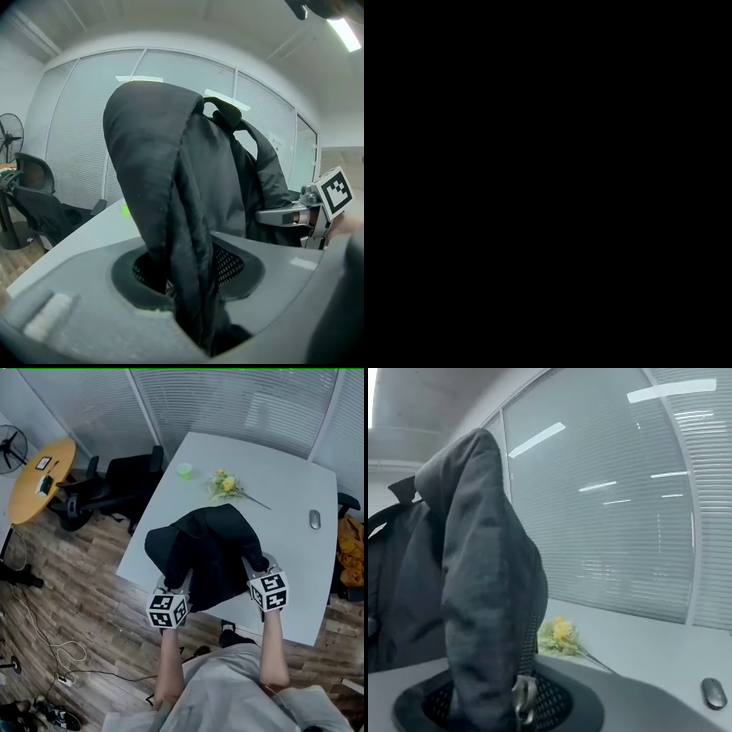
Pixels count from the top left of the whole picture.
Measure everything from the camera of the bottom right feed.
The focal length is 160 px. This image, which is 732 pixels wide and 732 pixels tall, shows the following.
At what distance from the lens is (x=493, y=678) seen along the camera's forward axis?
2.31 inches

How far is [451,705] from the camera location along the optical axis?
0.168 feet

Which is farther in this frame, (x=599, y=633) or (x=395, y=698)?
(x=599, y=633)

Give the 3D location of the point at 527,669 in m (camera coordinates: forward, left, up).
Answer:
(0.074, 0.009, -0.067)

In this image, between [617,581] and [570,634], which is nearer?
[570,634]

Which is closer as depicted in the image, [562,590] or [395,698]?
[395,698]

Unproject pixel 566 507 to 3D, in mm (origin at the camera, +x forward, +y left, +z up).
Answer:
(966, -99, 250)

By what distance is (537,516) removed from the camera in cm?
109.3

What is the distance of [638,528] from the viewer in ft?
2.484

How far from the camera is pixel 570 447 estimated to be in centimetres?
91.2

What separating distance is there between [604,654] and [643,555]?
1.597 feet

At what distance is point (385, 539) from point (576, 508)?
900 millimetres

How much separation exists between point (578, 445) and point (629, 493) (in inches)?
15.87

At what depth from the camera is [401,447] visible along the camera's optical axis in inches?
69.01

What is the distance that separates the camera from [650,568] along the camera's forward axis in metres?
0.731

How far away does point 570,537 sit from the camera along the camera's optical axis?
0.964m

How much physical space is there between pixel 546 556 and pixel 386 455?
3.324 meters

